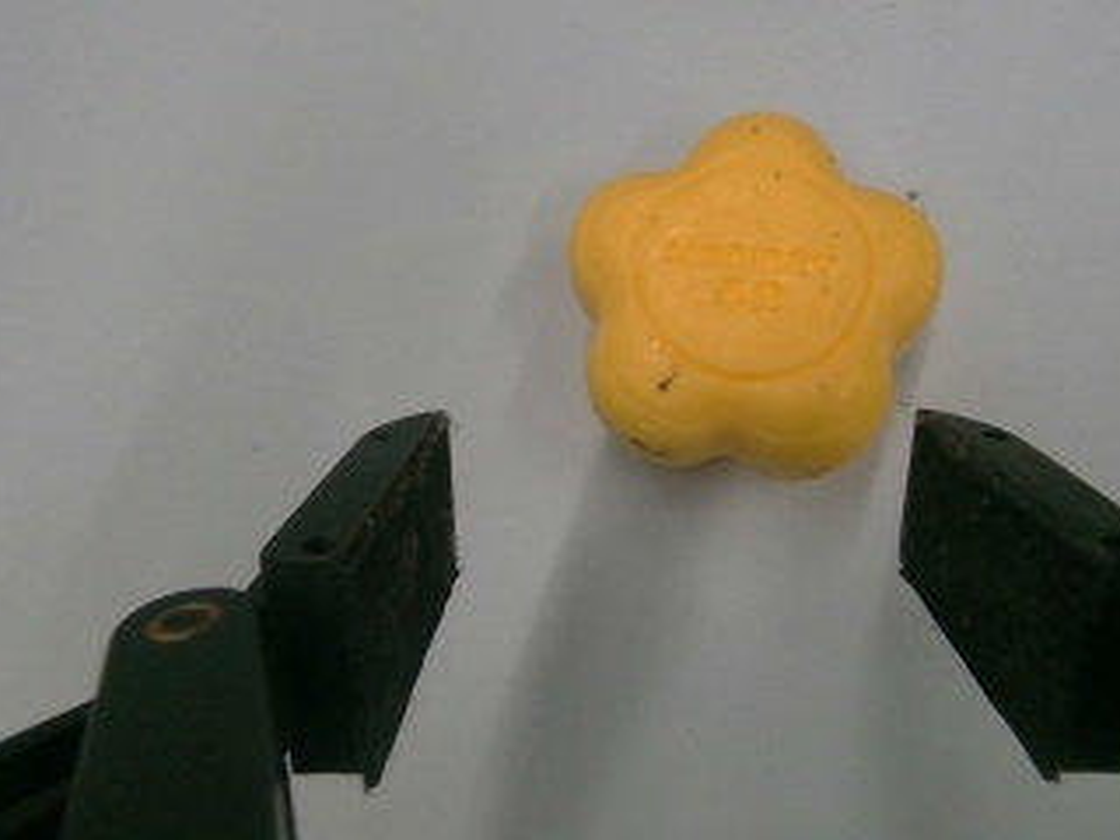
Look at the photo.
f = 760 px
the soap at <754, 292> physical width = 5.9cm
the soap at <754, 292> depth value = 12.2cm
